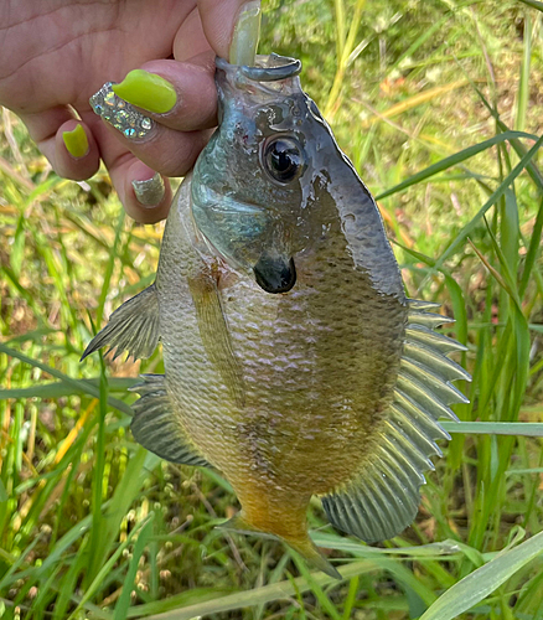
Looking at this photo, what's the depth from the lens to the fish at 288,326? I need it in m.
The fish at 288,326 lies at roughly 0.207 m from the camera.
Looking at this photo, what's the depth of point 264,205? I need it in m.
Point 264,205 lies at roughly 0.202 m from the camera.
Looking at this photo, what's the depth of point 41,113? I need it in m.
Point 41,113 lies at roughly 0.293 m from the camera.
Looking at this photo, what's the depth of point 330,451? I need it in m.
Point 330,451 lies at roughly 0.221 m from the camera.
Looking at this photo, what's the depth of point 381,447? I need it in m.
Point 381,447 lies at roughly 0.226 m from the camera.
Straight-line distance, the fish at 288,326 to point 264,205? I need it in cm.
Between the fish at 288,326 and point 264,205, the distance is 3.3 cm.
